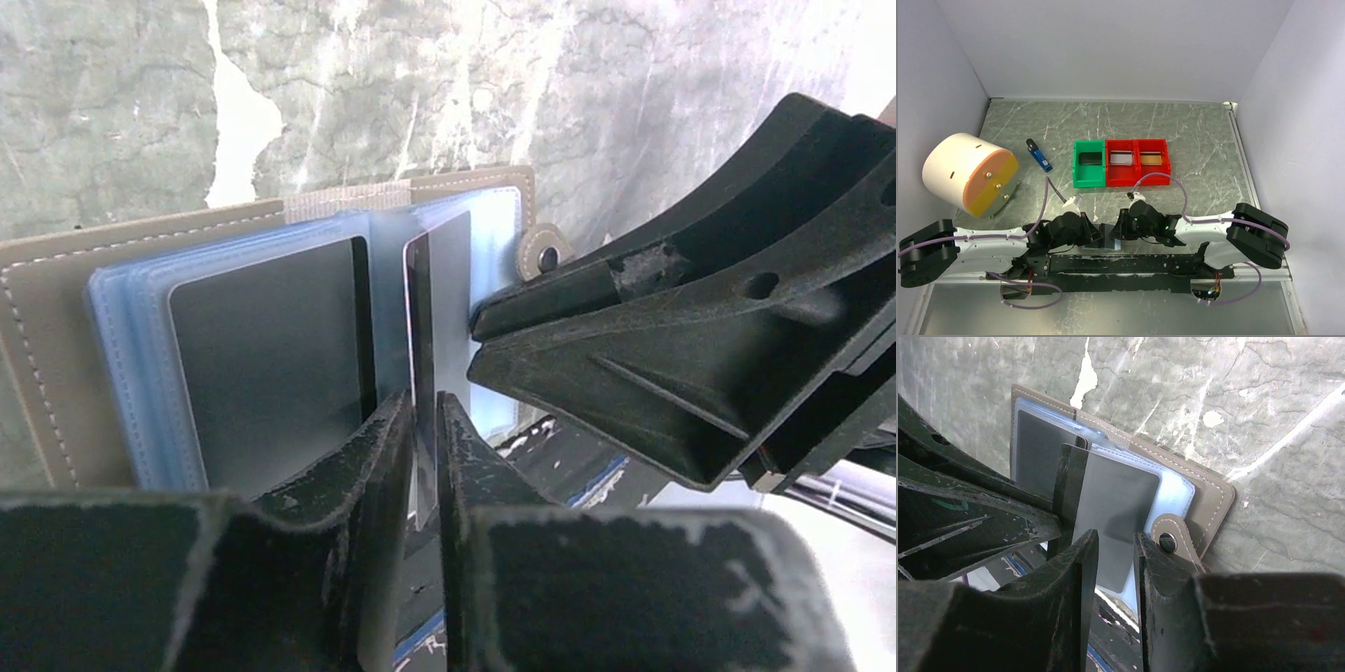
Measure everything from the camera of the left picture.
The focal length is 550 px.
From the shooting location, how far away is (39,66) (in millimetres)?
94

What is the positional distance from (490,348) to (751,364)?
73 mm

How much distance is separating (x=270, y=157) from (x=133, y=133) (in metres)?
0.030

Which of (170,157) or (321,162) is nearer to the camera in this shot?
(170,157)

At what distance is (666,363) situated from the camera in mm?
155

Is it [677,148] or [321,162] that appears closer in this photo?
[321,162]

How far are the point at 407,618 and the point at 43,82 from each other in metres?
0.202

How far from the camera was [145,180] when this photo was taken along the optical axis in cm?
11.0

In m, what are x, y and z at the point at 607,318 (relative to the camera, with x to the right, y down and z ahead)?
(0.044, -0.006, 0.150)

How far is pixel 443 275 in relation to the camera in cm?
15.4

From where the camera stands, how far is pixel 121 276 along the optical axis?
0.345 ft

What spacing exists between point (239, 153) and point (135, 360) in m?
0.051

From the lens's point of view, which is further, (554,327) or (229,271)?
(554,327)

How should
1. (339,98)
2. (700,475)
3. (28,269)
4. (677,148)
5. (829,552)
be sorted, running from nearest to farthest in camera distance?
(28,269) → (339,98) → (700,475) → (677,148) → (829,552)

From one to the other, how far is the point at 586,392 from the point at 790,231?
7.8cm

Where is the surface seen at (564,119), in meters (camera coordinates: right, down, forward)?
(0.045, -0.083, 0.206)

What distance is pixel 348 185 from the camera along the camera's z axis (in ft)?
0.476

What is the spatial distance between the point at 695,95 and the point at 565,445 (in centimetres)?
19.1

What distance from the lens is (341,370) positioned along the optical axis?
0.447 feet

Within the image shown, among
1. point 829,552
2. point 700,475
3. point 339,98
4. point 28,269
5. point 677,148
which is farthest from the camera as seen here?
point 829,552

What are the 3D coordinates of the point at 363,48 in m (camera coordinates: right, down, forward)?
(-0.021, -0.074, 0.138)

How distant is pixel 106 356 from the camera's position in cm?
10.4

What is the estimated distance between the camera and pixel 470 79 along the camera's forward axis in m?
0.167
